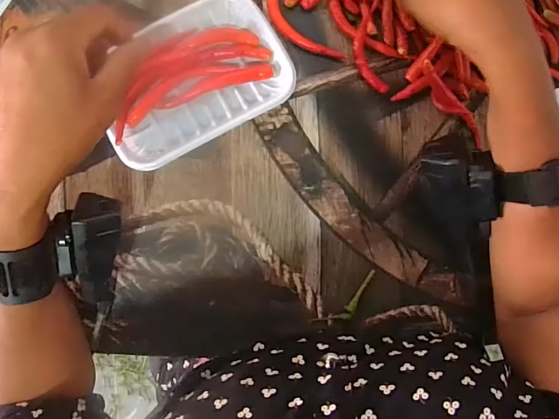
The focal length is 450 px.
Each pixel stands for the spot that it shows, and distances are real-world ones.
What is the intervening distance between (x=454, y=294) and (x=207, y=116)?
231mm

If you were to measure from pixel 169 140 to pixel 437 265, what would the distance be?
220 millimetres

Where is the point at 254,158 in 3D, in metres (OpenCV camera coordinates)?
(-0.018, -0.036, 0.313)

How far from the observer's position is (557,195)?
22.7 cm

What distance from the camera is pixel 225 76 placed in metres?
0.303

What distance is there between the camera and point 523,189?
0.785 ft

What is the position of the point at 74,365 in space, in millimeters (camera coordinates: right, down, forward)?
(-140, 110, 272)

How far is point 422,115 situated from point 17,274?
0.295m

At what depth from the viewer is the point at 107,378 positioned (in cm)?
101.0

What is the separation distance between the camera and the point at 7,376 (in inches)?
9.29

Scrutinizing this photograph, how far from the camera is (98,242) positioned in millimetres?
256

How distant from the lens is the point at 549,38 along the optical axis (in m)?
0.312

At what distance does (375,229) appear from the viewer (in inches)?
12.65

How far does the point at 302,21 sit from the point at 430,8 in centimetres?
11.3

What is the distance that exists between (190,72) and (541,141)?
0.768 feet

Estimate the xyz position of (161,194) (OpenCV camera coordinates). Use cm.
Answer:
(-8.4, -1.1, 30.9)

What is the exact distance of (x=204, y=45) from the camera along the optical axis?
11.77 inches

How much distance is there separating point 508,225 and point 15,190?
0.294 meters
